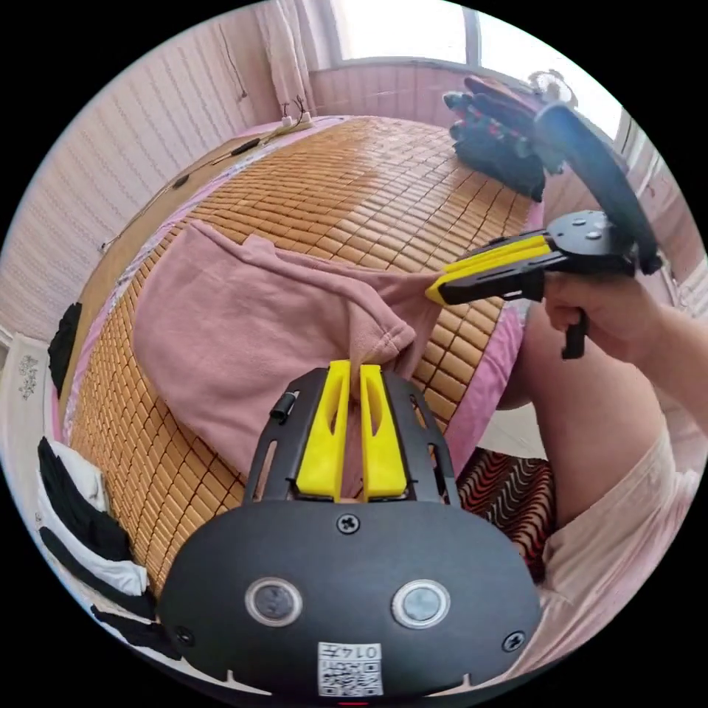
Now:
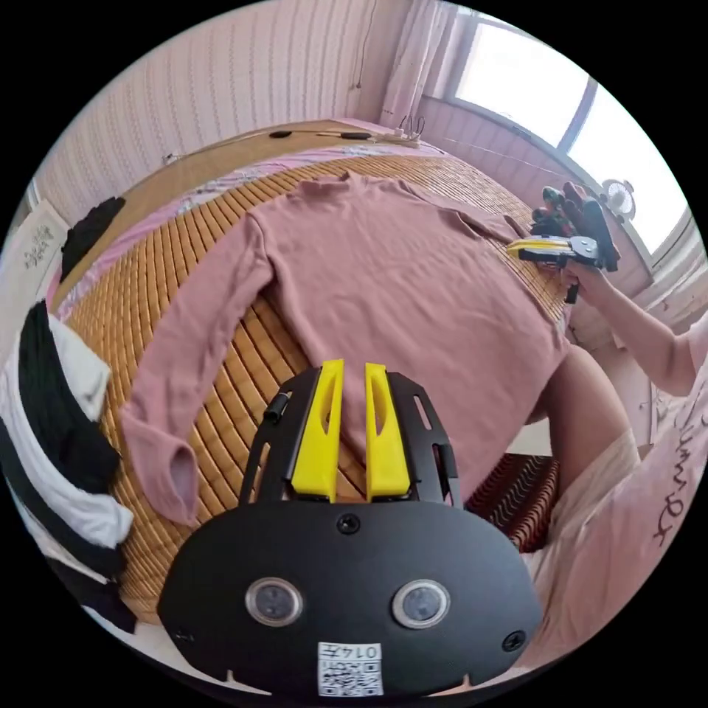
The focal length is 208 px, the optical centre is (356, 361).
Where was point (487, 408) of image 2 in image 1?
hidden
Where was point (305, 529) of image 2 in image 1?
on the gripper
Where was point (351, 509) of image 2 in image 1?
on the gripper
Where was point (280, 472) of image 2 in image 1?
on the gripper
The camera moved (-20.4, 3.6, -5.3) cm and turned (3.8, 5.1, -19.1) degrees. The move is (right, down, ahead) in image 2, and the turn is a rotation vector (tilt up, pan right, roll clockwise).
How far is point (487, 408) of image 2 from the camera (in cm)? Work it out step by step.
Same point in image 1: hidden, so can't triangulate
Depth ~ 24.7 cm
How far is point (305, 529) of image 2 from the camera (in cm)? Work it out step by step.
Same point in image 1: it moves with the camera, so can't triangulate
Depth ~ 4.3 cm
